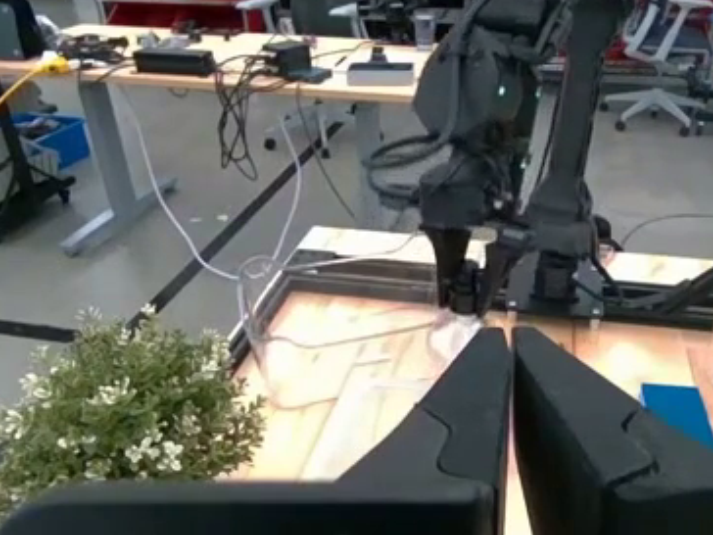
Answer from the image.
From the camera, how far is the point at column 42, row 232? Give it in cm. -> Approximately 302.7 centimetres.
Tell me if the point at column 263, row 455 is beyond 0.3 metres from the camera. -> yes
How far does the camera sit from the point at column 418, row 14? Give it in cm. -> The point at column 418, row 14 sits about 239.6 centimetres away.
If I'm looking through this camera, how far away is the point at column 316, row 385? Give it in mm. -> 735 millimetres or so.
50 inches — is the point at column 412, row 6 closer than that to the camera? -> no
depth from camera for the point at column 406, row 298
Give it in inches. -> That's 34.0 inches.
